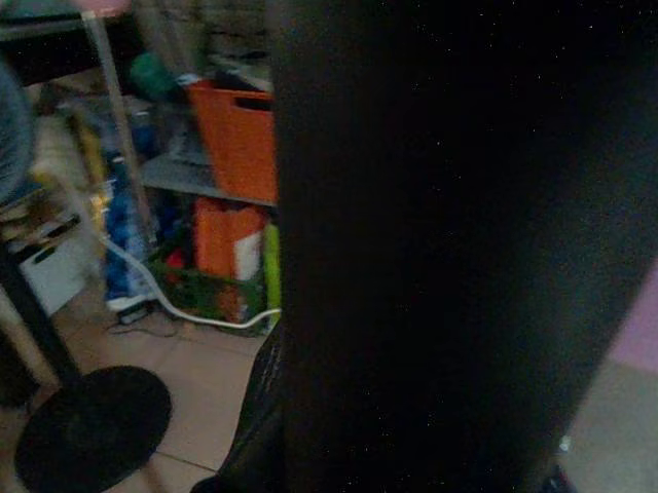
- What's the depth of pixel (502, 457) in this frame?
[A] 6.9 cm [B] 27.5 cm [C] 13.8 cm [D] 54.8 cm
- A
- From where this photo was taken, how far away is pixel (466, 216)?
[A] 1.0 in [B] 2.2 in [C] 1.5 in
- B
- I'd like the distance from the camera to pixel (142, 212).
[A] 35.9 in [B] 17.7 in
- A
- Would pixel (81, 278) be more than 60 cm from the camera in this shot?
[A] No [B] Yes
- B
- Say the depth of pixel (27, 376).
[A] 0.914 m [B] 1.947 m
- A
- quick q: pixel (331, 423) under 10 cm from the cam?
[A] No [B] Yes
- B
